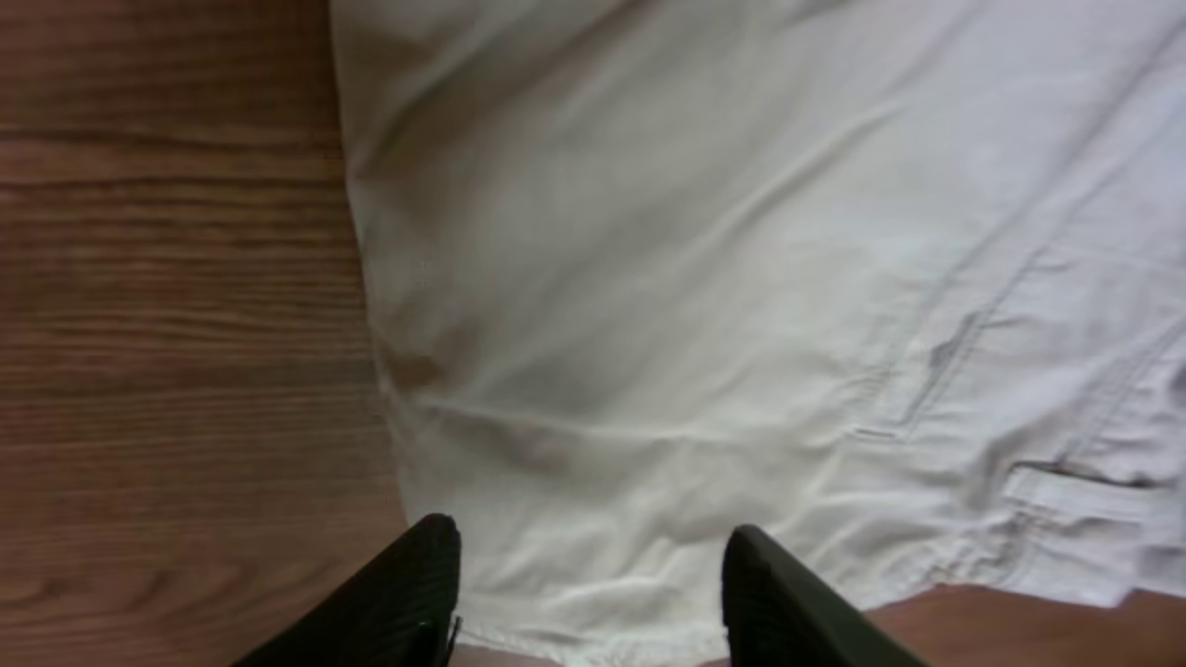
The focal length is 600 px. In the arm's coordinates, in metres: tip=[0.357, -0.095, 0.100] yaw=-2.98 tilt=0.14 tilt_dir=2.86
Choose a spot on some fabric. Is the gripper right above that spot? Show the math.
Fabric: pixel (771, 232)
Spot straight below the gripper: (560, 348)
Error right in the image: about 0.053 m
Error up in the image: about 0.026 m
Image right, in the arm's axes = (cos(yaw), sin(yaw)) = (cos(-2.98), sin(-2.98)) = (-0.987, -0.161)
Image up, in the arm's axes = (-sin(yaw), cos(yaw)) = (0.161, -0.987)
Move = error right * image right + error up * image up = 0.053 * (-0.987, -0.161) + 0.026 * (0.161, -0.987) = (-0.048, -0.034) m
New position = tip + move = (0.357, -0.095) + (-0.048, -0.034) = (0.309, -0.129) m
Length of the move = sqrt((-0.048)^2 + (-0.034)^2) = 0.059 m
Lined up (within 0.02 m)? 0.059 >= 0.02, so no
